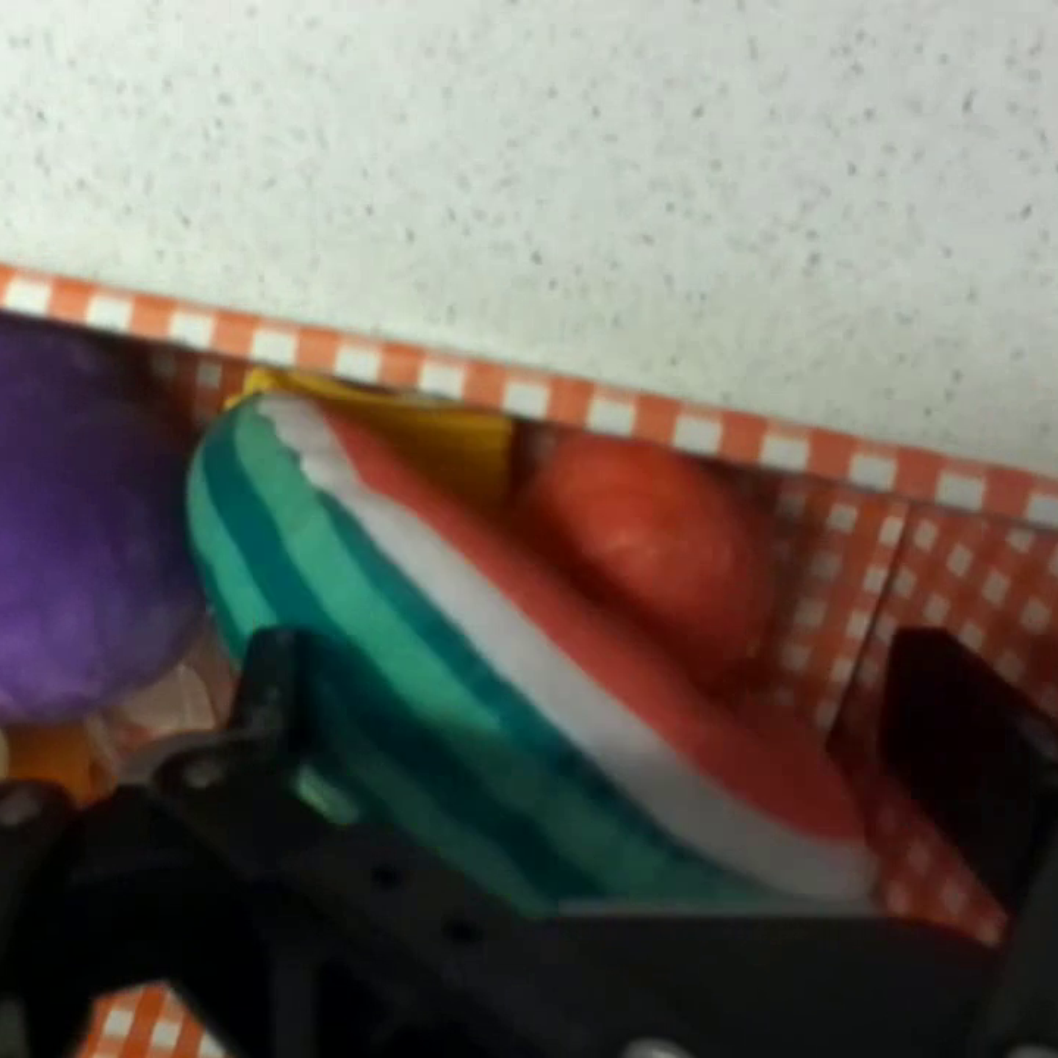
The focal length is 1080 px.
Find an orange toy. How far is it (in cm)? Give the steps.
Position in the image: (641, 523)
Edges: (551, 452), (764, 628)
Size in the image = sqrt((764 - 551)**2 + (628 - 452)**2) = 276 px
Actual size ~ 4.9 cm
Depth = focal length * actual size / size in the image = 1080 * 4.9 / 276 = 19.2 cm
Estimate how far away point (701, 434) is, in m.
0.116
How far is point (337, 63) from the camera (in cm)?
21.4
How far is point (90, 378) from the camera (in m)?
0.189
